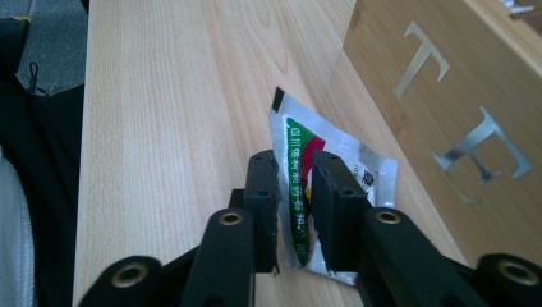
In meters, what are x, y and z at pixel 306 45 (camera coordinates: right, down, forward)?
(0.025, -0.076, 0.196)

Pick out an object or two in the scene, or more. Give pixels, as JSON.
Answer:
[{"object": "silver tea sachet", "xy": [301, 136]}]

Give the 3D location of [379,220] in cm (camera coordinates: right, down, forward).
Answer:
(2.6, 1.6, 6.7)

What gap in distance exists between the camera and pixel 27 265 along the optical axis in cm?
15.4

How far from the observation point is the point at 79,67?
103.2 cm

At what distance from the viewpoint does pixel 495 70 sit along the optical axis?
0.095m

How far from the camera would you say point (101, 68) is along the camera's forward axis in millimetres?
181

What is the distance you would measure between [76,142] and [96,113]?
87 mm

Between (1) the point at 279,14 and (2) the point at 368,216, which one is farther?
(1) the point at 279,14

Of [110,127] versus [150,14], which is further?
[150,14]

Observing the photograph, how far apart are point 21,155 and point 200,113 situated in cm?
15.1

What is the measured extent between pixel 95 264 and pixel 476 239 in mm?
168

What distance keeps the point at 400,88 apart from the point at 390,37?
0.089 ft

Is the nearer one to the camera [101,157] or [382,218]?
[382,218]

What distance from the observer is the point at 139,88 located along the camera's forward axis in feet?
0.567

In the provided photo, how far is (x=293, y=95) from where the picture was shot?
173 millimetres

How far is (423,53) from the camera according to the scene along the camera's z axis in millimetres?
126

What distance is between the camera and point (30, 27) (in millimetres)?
1134
